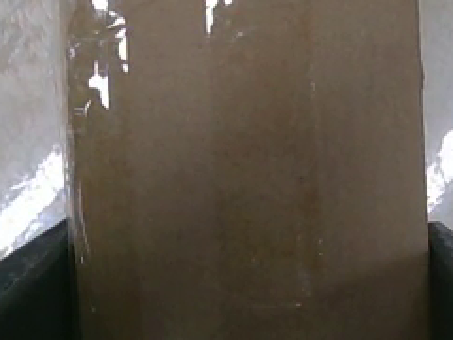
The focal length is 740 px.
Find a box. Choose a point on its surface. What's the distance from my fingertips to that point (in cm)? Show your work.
Where the fingertips would meet: pixel (256, 233), depth: about 14.8 cm
Box: pixel (240, 12), depth: about 12.0 cm
Forward = object depth - fingertip depth = 12.0 - 14.8 = -2.8 cm
Right of the fingertips: about -0.1 cm
Down from the fingertips: about -4.1 cm
Straight-line distance = sqrt(forward^2 + right^2 + down^2) = sqrt((-2.8)^2 + (-0.1)^2 + (-4.1)^2) = 5.0 cm
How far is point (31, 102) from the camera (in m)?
0.30
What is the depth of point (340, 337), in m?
0.12
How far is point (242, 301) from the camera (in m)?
0.12
